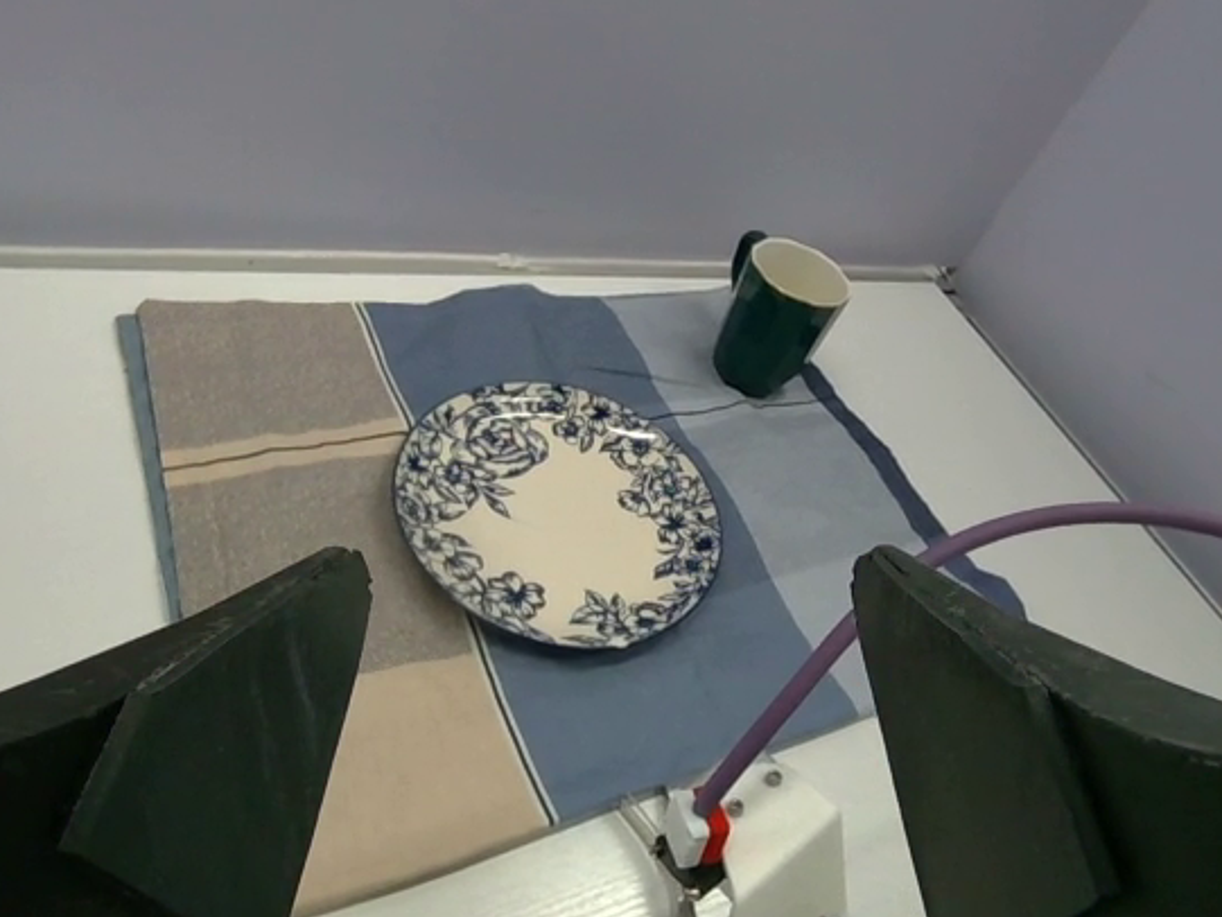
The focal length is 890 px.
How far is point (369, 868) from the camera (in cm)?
40.5
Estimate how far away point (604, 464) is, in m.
0.620
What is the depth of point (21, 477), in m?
0.477
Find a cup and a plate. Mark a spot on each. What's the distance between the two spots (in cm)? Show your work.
Cup: at (791, 290), depth ≈ 70.2 cm
Plate: at (556, 513), depth ≈ 57.7 cm
Gap across the image ≈ 24.3 cm
Depth gap = 70.2 − 57.7 = 12.5 cm
Distance = √(gap across the image² + depth gap²) = √(24.3² + 12.5²) = 27.3 cm
